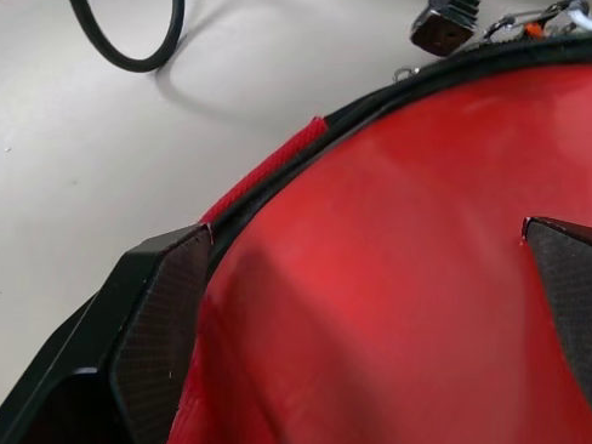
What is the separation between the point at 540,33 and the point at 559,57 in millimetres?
22

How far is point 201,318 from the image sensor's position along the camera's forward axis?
10.4cm

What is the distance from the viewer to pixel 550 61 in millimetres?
120

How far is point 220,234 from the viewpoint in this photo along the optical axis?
4.52 inches

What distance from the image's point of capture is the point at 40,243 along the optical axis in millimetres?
147

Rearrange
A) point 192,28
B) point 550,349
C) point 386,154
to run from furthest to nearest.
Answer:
1. point 192,28
2. point 386,154
3. point 550,349

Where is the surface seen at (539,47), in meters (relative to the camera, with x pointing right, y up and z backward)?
(0.064, 0.046, -0.121)

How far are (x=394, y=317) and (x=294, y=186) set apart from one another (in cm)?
3.9

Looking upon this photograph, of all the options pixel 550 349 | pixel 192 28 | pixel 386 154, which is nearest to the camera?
pixel 550 349

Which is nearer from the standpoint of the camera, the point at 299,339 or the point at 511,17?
the point at 299,339

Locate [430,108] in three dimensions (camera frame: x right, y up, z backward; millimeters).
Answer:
(35, 29, -121)

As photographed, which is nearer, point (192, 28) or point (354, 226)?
point (354, 226)

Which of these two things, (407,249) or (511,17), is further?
(511,17)

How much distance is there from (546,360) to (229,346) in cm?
6.1

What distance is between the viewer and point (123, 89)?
0.18m

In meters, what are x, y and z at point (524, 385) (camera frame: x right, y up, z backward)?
(0.042, -0.030, -0.087)

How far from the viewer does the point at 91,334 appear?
6.4cm

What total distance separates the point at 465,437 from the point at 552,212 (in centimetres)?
5.2

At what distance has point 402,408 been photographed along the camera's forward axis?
0.09 m

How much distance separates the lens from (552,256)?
0.09m

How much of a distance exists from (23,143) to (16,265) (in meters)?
0.05

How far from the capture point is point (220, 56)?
0.581ft

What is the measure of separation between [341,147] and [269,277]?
0.124 feet
